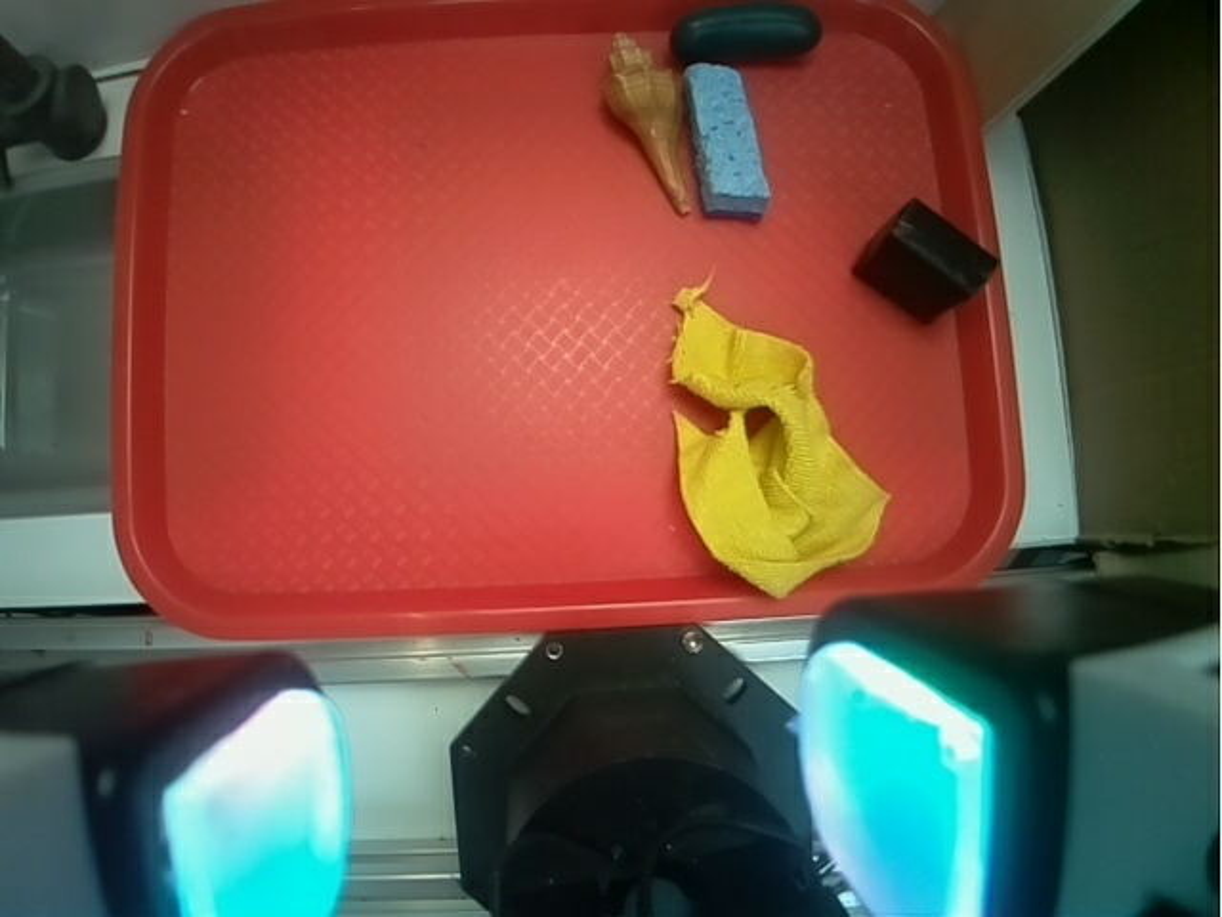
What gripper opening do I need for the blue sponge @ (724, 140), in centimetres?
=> Approx. 2.9 cm
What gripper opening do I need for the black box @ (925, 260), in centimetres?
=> Approx. 4.9 cm
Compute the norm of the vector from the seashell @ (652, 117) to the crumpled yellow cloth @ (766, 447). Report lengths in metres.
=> Approx. 0.162 m
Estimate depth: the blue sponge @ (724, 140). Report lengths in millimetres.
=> Approx. 281 mm
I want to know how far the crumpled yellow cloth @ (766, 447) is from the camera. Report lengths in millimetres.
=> Approx. 266 mm
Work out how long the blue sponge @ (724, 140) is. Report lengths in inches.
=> Approx. 2.8 in
